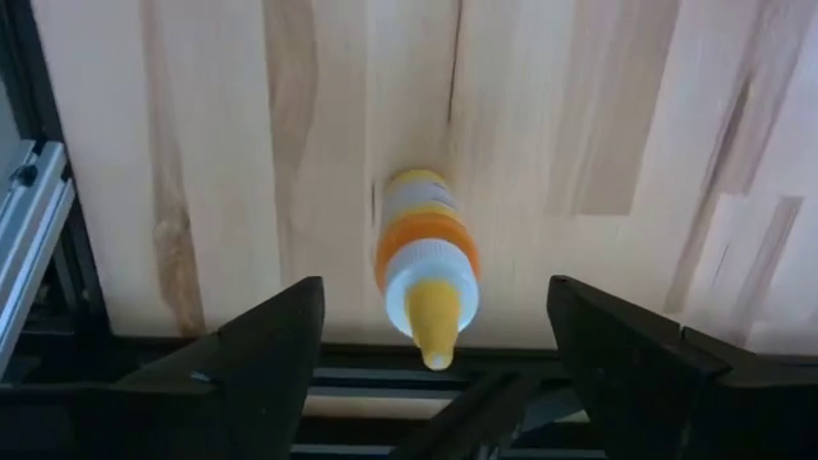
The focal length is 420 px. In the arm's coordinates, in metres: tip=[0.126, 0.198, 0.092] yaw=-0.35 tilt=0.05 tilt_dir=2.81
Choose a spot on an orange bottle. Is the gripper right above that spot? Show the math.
Orange bottle: at (424, 261)
Spot straight below the gripper: (445, 279)
Offset right in the picture: about -0.006 m
Offset up in the picture: about 0.004 m
Picture right, in the arm's axes = (cos(yaw), sin(yaw)) = (cos(-0.35), sin(-0.35)) = (0.939, -0.343)
Picture up, in the arm's axes = (-sin(yaw), cos(yaw)) = (0.343, 0.939)
Move = offset right * picture right + offset up * picture up = -0.006 * (0.939, -0.343) + 0.004 * (0.343, 0.939) = (-0.004, 0.006) m
Target = tip + move = (0.126, 0.198) + (-0.004, 0.006) = (0.122, 0.204) m
Distance to move = sqrt((-0.004)^2 + 0.006^2) = 0.007 m
Lined up (within 0.02 m)? 0.007 < 0.02, so yes
